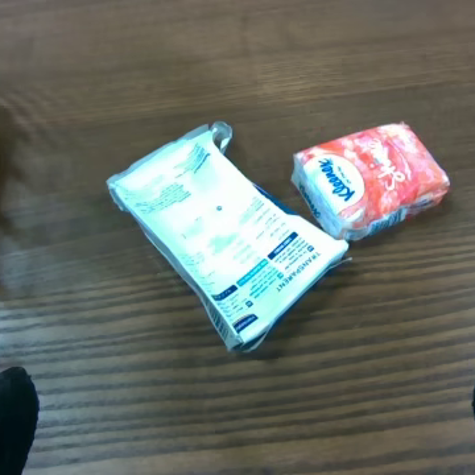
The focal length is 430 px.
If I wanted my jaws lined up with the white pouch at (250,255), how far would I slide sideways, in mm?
4 mm to the left
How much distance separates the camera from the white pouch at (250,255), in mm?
212 mm
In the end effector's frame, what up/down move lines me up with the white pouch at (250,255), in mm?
28 mm down
